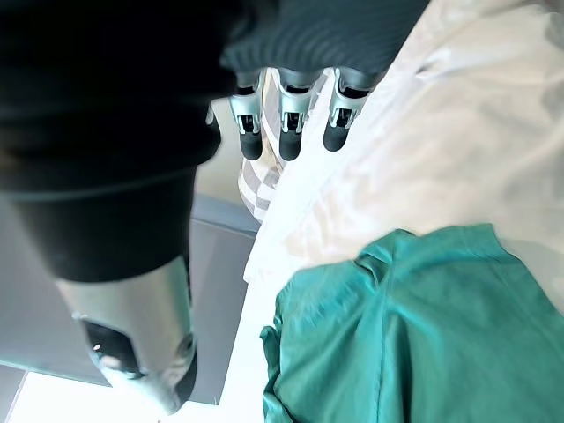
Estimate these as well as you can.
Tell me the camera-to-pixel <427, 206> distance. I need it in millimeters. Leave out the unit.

212

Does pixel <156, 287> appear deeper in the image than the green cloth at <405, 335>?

No.

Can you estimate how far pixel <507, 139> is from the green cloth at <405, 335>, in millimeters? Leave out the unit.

145

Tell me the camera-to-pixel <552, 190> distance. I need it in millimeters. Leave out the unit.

144

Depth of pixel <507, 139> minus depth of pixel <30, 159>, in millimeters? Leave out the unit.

126

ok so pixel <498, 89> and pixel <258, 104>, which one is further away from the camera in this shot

pixel <498, 89>

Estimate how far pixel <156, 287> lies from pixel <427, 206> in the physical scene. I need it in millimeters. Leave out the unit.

212

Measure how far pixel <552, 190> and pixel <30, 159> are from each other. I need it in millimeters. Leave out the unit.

219

